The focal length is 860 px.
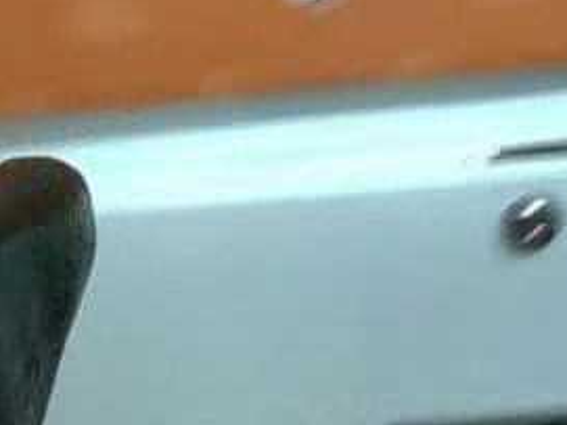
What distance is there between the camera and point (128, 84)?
0.258 meters

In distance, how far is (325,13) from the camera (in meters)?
0.247

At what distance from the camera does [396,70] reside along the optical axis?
0.261m

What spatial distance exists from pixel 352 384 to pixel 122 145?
12.6 cm

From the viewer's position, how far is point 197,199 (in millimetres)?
269

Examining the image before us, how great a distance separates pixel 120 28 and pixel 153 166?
4.8 centimetres

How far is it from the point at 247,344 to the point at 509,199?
106mm

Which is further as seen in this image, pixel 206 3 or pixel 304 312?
pixel 304 312

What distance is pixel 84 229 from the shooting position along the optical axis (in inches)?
3.90

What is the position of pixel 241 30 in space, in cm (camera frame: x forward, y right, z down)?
(24.9, -1.2, -5.4)

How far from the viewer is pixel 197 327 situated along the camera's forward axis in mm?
302

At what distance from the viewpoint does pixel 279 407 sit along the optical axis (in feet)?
1.082

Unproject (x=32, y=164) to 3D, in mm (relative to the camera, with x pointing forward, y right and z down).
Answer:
(93, -27, -5)

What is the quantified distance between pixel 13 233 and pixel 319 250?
0.691 ft

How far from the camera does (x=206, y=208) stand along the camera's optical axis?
0.887 feet

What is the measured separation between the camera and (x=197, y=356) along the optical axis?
12.23 inches

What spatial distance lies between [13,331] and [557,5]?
216 mm

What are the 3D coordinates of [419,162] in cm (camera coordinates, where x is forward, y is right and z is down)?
(27.2, 4.3, -1.6)

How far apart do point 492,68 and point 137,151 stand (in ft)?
0.380
